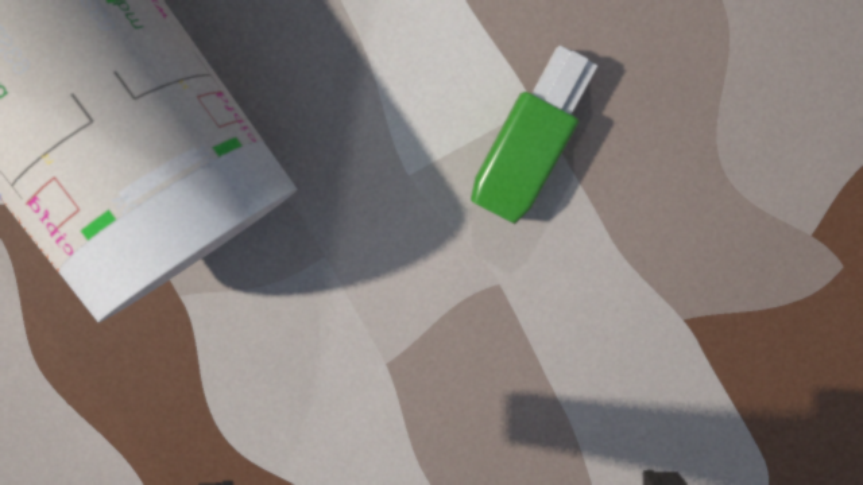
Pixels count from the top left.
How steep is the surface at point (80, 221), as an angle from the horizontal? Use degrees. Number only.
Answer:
10
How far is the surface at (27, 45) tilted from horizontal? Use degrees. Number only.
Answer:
19
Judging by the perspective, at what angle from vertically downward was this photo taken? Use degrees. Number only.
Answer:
11
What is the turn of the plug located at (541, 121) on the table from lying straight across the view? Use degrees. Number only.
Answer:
63
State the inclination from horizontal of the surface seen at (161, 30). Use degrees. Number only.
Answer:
74
